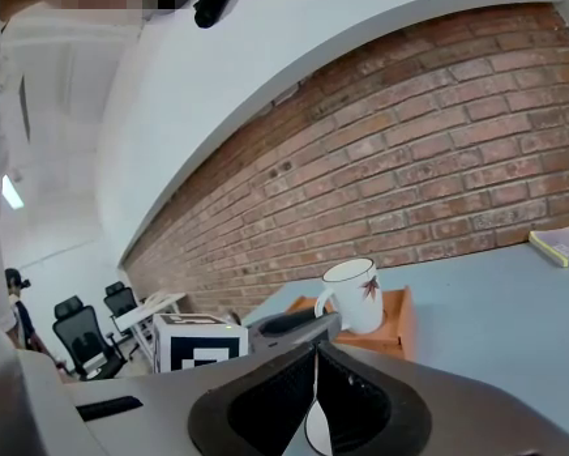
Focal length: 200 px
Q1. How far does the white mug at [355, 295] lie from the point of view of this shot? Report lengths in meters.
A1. 0.22 meters

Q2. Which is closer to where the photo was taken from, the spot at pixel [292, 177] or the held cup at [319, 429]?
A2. the held cup at [319, 429]

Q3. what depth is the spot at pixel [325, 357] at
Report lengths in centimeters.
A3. 8 centimeters

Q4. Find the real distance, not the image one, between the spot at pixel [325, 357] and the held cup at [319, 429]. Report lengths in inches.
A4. 8 inches

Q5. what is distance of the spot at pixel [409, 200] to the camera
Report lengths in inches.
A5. 19 inches

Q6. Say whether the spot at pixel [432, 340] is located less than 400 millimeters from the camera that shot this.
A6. yes

